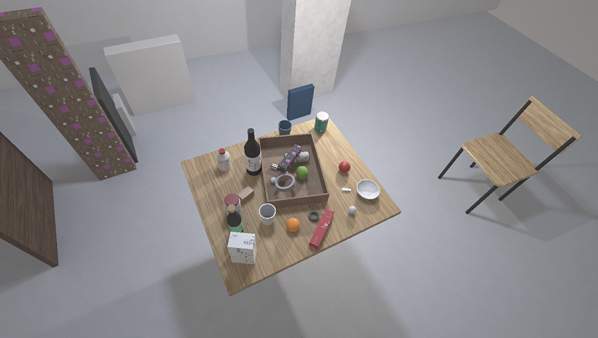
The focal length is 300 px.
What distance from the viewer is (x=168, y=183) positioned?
99.91 inches

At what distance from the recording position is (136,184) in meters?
2.511

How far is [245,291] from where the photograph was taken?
208.2 centimetres

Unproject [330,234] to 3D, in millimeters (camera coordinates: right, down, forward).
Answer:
(146, 303, 1417)

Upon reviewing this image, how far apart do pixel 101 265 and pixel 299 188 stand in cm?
158.7

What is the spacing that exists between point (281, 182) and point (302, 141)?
296 millimetres

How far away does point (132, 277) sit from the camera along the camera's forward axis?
2.084 metres

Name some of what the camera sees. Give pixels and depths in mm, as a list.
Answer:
- bottle [223,160]: 1502 mm
- bowl [368,189]: 1576 mm
- cup [267,213]: 1430 mm

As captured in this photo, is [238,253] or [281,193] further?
[281,193]

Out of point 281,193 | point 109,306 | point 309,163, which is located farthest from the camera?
point 109,306

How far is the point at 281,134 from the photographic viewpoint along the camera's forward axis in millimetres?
1710

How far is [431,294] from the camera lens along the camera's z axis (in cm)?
216.3

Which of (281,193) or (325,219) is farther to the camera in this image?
(281,193)

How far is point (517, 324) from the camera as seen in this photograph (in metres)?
2.087

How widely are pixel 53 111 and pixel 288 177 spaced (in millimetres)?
1585

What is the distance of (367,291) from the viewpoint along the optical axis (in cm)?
214.2

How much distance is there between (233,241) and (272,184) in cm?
43.5

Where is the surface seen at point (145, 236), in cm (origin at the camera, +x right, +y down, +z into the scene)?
(-113.7, 49.9, 225.8)
